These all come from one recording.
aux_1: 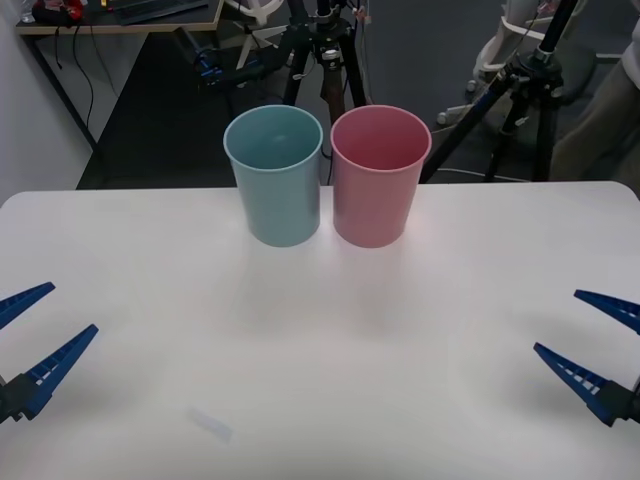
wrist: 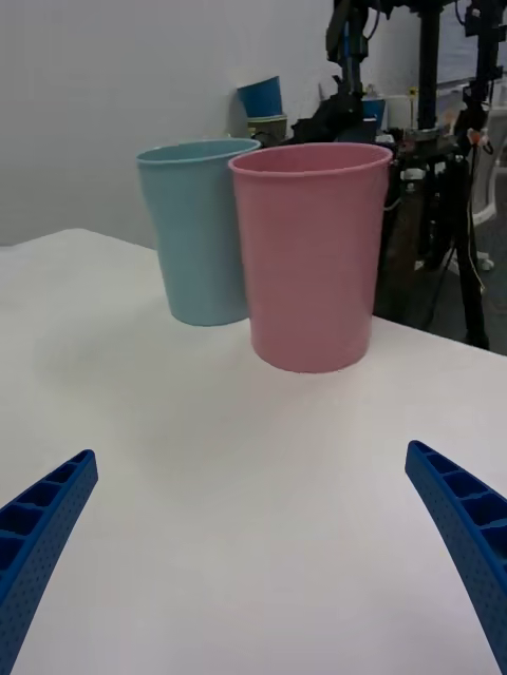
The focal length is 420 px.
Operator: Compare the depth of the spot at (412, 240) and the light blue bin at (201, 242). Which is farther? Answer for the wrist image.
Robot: the spot at (412, 240)
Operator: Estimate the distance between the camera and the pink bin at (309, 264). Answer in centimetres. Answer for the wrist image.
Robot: 40 cm
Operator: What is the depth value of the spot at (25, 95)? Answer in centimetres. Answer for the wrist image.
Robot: 132 cm
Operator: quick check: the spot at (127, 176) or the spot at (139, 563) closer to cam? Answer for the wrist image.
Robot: the spot at (139, 563)
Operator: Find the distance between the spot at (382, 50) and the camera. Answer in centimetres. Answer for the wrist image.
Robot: 272 cm
